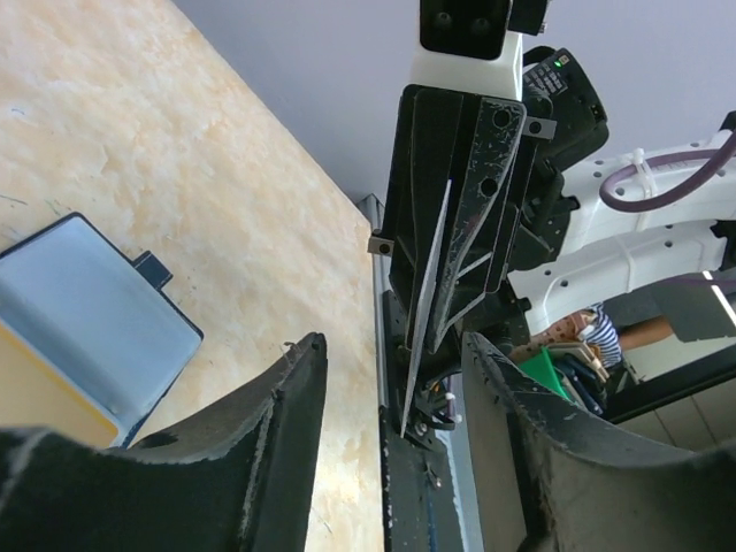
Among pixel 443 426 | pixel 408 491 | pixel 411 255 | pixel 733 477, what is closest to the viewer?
pixel 733 477

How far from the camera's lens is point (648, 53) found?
0.632 meters

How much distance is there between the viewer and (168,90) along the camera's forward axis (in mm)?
441

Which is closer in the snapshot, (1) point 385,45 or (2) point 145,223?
(2) point 145,223

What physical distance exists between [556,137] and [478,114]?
0.354 feet

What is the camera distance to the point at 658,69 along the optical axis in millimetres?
646

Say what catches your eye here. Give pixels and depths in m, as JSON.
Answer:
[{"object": "dark navy folding card holder", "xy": [87, 306], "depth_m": 0.255}]

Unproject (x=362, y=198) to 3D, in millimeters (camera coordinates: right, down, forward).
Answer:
(-7, -122, 785)

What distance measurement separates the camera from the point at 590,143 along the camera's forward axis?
32.3 centimetres

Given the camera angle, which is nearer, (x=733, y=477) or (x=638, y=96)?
(x=733, y=477)

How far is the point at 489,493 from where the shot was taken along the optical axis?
102 millimetres

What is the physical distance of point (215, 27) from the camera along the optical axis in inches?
23.96

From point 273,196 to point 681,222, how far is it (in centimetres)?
38.1

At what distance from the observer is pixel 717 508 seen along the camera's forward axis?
35 millimetres

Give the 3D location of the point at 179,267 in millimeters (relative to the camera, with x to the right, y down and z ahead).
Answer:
(-127, -6, 343)

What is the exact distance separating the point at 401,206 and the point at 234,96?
1.209ft

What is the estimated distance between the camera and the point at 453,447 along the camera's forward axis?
21.88 inches

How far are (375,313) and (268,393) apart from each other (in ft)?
1.593
